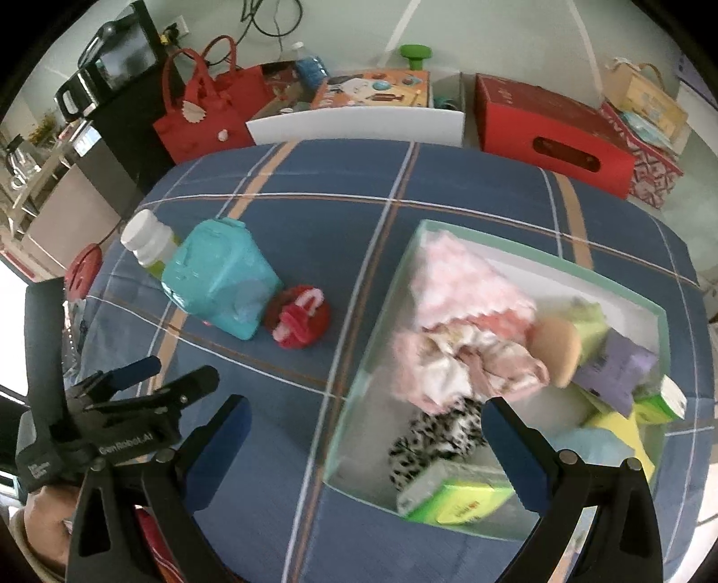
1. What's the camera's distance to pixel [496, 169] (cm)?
In this image, the depth of pixel [496, 169] is roughly 31 cm.
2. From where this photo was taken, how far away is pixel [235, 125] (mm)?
In this image, the depth of pixel [235, 125] is roughly 428 mm.
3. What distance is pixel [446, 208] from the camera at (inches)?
The camera is separated from pixel [446, 208] by 11 in.
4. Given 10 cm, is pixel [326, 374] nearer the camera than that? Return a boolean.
False
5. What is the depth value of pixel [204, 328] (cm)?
Relative to the camera, pixel [204, 328] sits at a depth of 26 cm.
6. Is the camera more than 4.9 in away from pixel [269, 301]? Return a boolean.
True
